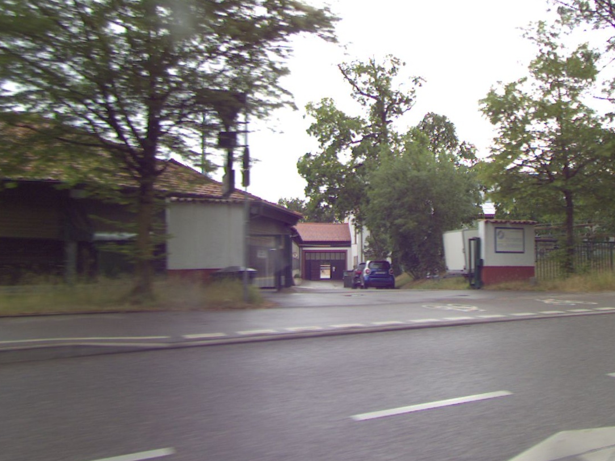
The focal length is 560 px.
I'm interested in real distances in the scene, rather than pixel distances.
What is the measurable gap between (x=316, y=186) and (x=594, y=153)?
23461mm

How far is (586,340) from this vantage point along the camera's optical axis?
6.94 meters

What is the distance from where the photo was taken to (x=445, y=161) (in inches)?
998

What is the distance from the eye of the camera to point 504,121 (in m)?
16.4

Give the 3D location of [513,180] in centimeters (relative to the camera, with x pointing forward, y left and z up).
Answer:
(1754, -666, 156)

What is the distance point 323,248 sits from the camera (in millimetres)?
75203

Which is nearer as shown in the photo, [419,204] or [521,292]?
[521,292]

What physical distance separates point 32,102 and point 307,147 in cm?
3189

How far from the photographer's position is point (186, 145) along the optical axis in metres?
12.4

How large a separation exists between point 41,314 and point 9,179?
3918mm

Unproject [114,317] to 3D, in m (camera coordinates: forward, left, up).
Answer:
(8.33, 2.76, -1.21)

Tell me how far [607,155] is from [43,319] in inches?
556

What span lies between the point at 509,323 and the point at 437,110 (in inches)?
1841

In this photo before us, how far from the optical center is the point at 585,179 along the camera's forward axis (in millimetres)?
15319

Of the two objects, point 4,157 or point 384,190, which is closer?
point 4,157

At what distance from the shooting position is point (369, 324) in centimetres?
788

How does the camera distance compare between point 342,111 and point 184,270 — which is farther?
point 342,111

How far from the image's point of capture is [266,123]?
1343 centimetres

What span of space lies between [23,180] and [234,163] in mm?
5386

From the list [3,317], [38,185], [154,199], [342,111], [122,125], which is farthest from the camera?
[342,111]

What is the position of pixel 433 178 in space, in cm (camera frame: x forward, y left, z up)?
(2440, -562, 219)

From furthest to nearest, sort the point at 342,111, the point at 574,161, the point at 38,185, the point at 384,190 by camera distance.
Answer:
the point at 342,111, the point at 384,190, the point at 574,161, the point at 38,185

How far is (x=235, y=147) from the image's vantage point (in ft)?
38.9
